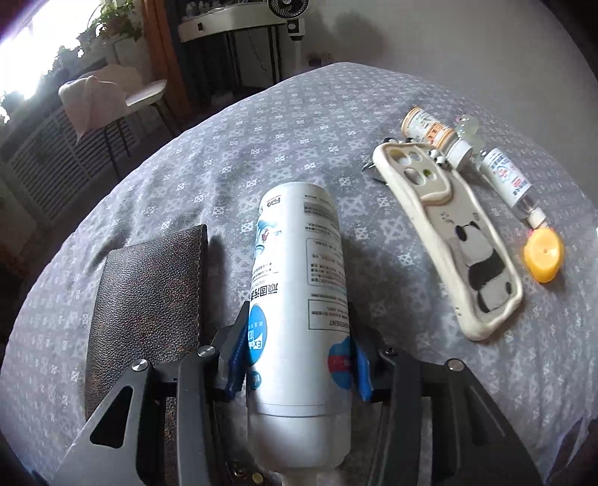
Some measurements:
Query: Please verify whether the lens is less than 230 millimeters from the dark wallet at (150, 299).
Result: yes
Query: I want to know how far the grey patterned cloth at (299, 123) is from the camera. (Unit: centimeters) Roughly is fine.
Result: 26 centimeters
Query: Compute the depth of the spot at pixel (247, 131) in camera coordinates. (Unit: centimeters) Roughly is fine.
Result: 26 centimeters
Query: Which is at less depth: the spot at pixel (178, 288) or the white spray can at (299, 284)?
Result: the white spray can at (299, 284)
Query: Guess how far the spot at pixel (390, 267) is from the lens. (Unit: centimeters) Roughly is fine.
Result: 14 centimeters
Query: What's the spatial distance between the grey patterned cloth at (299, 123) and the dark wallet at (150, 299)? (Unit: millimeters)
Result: 248 millimeters
